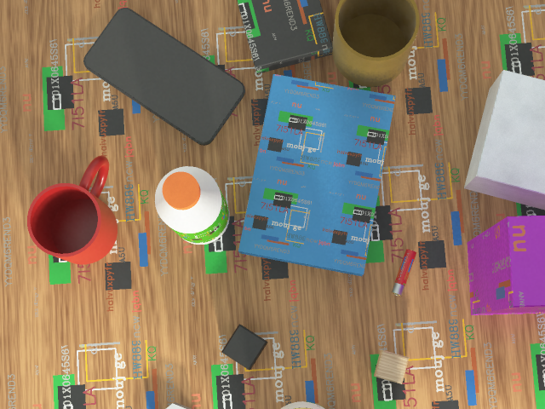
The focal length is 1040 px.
Q1. What is the Euclidean distance between the bottle at (192, 204) and the mug at (74, 218)?
A. 20.4 centimetres
B. 10.7 centimetres
C. 5.6 centimetres
D. 3.0 centimetres
A1. A.

Q2. What is the true 3D distance from the cube at (244, 347) to point (154, 88)?
A. 26.8 centimetres
B. 39.2 centimetres
C. 57.4 centimetres
D. 18.3 centimetres
A2. A.

Q3. How far away does the mug at (74, 218) sit from the point where this was shot?
A. 100.2 centimetres
B. 26.2 centimetres
C. 51.2 centimetres
D. 196.0 centimetres
A3. A.

Q4. The bottle at (192, 204) is how far from the camera?
A. 84.3 centimetres
B. 49.3 centimetres
C. 144.0 centimetres
D. 28.8 centimetres
A4. A.

Q5. Give me the depth of point (115, 59).
A. 52.7 centimetres
B. 101.8 centimetres
C. 380.8 centimetres
D. 196.9 centimetres
A5. B.

